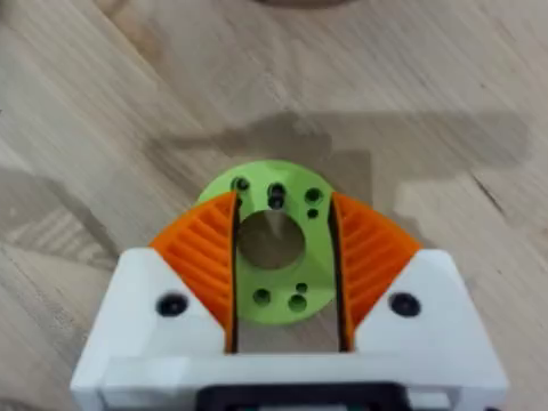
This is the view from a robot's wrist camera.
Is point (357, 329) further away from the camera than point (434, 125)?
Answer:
no
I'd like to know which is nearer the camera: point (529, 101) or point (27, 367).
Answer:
point (529, 101)
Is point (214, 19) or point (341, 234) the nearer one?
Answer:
point (341, 234)
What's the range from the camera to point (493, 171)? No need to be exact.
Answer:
9 inches
